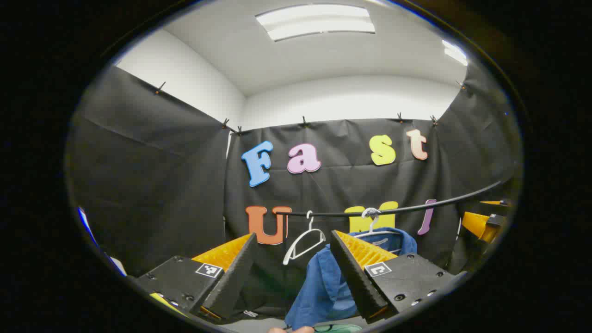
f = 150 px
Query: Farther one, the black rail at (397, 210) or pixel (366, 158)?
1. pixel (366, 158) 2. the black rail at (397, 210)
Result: 1
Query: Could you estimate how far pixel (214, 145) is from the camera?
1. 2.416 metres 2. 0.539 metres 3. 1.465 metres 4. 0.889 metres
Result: 4
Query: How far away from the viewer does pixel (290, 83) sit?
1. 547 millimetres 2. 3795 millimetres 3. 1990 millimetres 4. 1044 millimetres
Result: 3
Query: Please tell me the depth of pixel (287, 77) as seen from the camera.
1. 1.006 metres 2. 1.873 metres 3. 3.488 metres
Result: 2
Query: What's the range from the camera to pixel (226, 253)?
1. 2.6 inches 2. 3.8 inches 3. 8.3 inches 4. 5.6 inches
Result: 2
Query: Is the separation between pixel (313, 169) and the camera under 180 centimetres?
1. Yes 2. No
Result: 1
